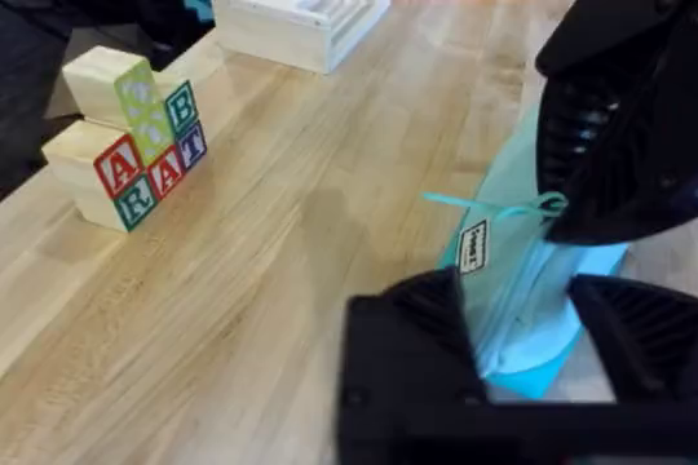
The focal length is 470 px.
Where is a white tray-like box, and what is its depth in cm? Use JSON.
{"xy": [300, 23], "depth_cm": 40.8}
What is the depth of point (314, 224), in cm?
31.4
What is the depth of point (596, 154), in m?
0.17
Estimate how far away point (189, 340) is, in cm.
24.9
